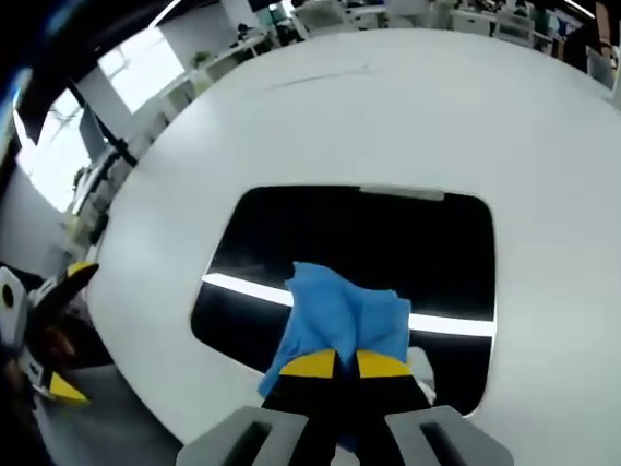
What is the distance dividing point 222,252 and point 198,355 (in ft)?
0.321

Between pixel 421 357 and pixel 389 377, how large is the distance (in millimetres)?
46

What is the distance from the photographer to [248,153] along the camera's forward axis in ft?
0.966

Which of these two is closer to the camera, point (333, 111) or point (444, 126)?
point (444, 126)

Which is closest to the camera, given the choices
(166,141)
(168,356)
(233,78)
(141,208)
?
(168,356)

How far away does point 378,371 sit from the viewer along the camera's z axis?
0.268 feet

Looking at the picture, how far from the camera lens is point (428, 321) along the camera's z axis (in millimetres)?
118

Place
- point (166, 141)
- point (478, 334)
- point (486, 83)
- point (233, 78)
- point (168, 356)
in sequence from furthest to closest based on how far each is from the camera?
point (233, 78) > point (166, 141) > point (486, 83) > point (168, 356) > point (478, 334)

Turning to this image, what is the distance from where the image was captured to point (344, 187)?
19.4cm

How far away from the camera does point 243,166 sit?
0.915 ft

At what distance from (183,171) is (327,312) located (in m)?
0.367

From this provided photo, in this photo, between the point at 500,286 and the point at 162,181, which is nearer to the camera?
the point at 500,286

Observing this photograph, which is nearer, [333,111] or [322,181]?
[322,181]

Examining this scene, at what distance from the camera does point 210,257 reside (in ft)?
0.707

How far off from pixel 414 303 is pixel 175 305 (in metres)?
0.221

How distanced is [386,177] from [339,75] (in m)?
0.305

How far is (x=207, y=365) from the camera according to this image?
0.156 m

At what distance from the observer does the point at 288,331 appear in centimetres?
12.7

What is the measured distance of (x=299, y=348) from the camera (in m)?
0.116

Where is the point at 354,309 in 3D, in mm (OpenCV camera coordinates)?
(23, 40, 114)

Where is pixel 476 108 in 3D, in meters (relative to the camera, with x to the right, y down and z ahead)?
(0.209, -0.170, 0.210)

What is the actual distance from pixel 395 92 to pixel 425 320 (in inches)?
12.08

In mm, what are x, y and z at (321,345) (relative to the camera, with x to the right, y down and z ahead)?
(5, 58, 109)
